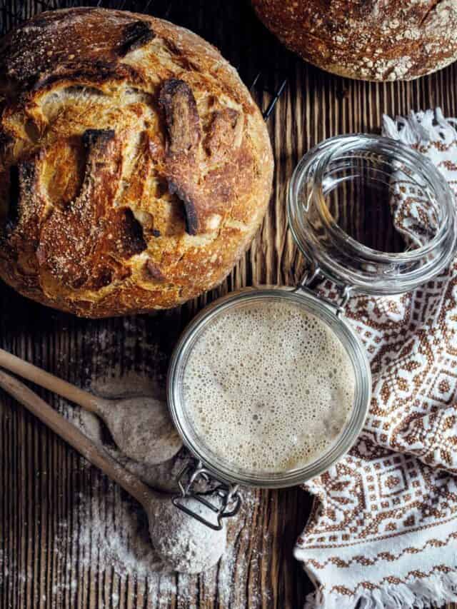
Say how far the foamy batter at <268, 387> is from the metal wire clasp at <217, 492>. Reply in plain English.
Estimated: 0.061 m.
The glass jar rim at <341, 439> and the spot at pixel <185, 53>: distance? Reply in plain English.
Around 0.198 m, point to point.
need distance the spot at pixel <281, 403> to the spot at pixel <29, 165>
Reply in plain English.
That's roughly 0.168 m.
Is the foamy batter less than 0.85 m out from the lens? Reply YES or NO.
YES
So how far away from us is the metal wire clasp at <217, 492> in this picture? Reply in plain English.
Around 0.514 m.
i need the depth for the glass jar rim at <341, 439>
Reply in plain English.
About 0.501 m from the camera.
Give me the depth of the spot at pixel <281, 403>. Reply in plain English.
Around 0.502 m.
How far away does the spot at pixel <29, 165> sit from the point where this was shot? Reply in plain English.
Somewhere near 0.435 m.
